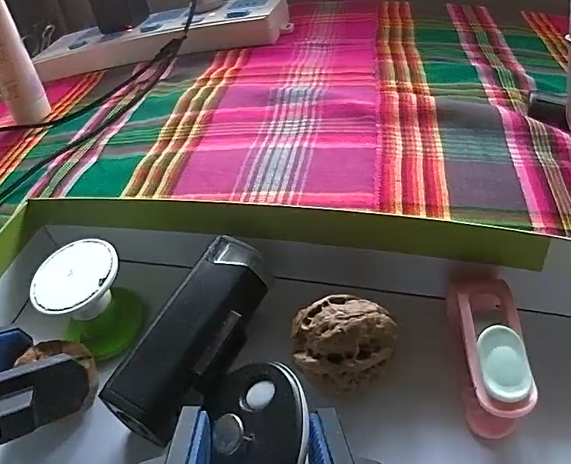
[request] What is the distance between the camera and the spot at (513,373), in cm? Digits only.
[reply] 11.0
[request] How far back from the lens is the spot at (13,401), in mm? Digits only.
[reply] 103
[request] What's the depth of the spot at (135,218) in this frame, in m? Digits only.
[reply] 0.175
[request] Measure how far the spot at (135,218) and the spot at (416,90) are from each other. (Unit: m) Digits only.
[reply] 0.190
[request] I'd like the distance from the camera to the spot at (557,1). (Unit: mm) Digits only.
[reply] 428
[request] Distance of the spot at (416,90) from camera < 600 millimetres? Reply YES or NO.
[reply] YES.
